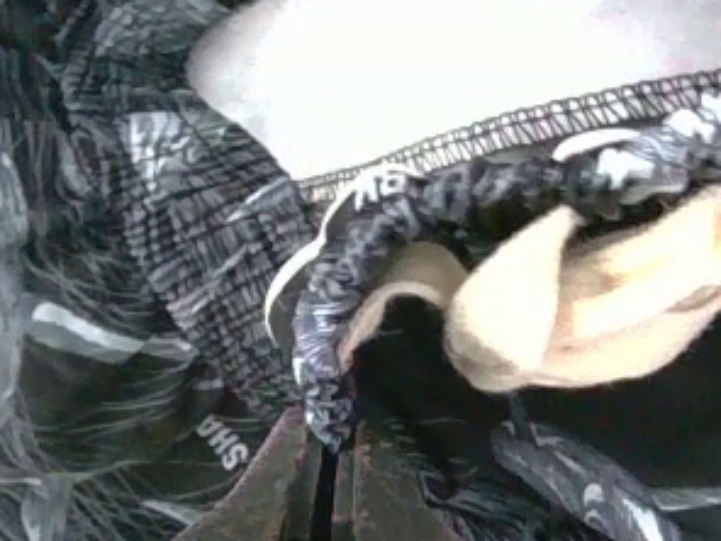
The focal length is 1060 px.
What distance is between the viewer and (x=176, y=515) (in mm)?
274

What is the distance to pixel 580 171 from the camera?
142mm

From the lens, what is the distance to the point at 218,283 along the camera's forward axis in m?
0.249

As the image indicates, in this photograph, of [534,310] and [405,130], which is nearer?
[534,310]

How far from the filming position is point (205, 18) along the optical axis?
26.5 centimetres

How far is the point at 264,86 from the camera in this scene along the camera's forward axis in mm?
254

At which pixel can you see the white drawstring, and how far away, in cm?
[600,291], 14.4 cm

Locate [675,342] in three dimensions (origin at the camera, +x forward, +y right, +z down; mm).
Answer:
(149, 45, 10)

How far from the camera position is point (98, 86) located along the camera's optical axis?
260 millimetres

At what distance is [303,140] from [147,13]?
54 mm

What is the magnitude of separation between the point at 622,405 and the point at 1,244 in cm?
14.5

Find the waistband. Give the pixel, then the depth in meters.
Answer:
[607, 162], 0.141 meters

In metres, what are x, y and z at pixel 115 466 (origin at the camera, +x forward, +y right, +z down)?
(0.266, -0.061, 0.049)

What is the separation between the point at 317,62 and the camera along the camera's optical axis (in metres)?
0.245

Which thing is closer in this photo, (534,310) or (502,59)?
(534,310)

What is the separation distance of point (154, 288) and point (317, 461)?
0.459 feet

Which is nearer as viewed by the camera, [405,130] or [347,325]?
[347,325]

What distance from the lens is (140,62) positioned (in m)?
0.266
